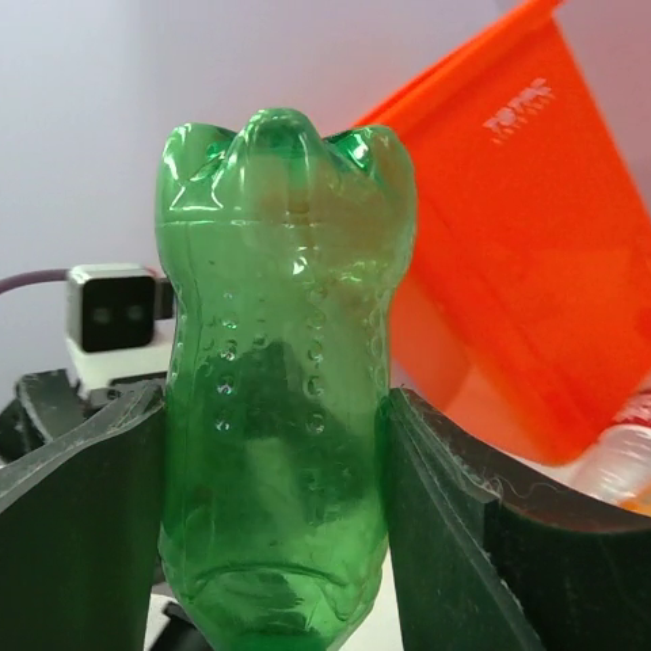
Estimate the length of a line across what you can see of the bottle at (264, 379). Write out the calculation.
True size ≈ 4.6 cm
Opposite edges: (167, 379), (387, 379)
Apparent size = 387 − 167 = 220 px
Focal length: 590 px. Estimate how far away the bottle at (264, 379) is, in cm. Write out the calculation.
Distance = focal length × true size ÷ apparent size = 590 × 4.6 ÷ 220 = 12.3 cm
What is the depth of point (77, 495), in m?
0.082
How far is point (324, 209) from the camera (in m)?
0.114
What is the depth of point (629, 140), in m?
0.786
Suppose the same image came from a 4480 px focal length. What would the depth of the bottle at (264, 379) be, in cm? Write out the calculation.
Distance = focal length × true size ÷ apparent size = 4480 × 4.6 ÷ 220 = 93.7 cm
